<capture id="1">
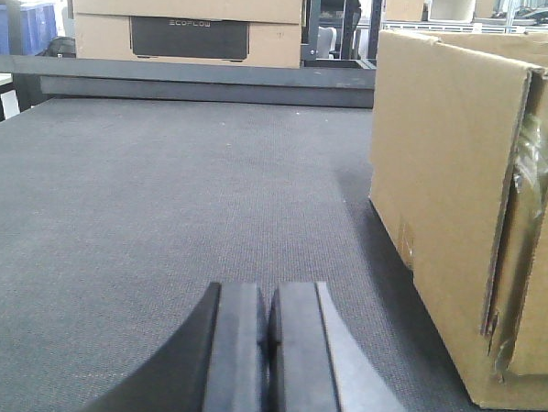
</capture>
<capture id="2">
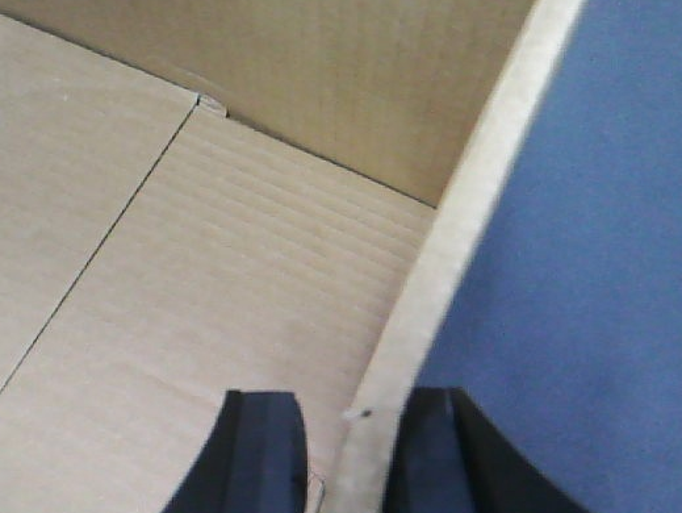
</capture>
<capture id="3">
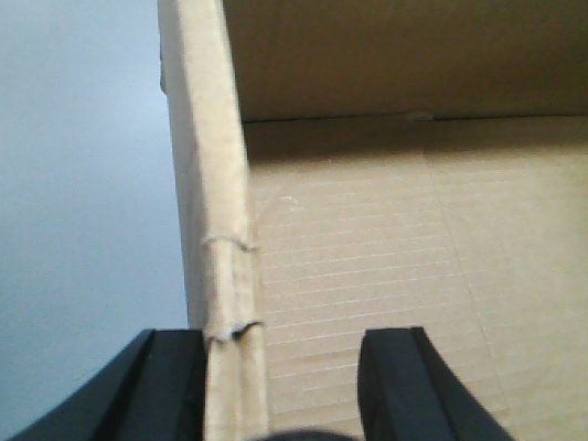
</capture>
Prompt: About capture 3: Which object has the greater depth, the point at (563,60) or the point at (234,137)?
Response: The point at (563,60)

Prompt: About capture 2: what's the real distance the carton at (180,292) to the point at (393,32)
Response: Around 15 cm

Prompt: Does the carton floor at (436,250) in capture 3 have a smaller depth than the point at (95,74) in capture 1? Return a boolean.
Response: True

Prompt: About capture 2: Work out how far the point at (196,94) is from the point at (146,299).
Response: Around 11 cm

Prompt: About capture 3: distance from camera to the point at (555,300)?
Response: Around 33 cm

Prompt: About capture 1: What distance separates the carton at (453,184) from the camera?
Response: Around 29 cm

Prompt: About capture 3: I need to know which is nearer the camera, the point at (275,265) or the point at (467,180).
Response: The point at (275,265)

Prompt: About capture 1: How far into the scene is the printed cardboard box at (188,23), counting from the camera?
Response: Around 99 cm

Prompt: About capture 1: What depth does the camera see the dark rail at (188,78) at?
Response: Around 98 cm

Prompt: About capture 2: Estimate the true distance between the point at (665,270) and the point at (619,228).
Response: Around 4 cm

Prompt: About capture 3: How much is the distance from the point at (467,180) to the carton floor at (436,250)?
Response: Around 6 cm

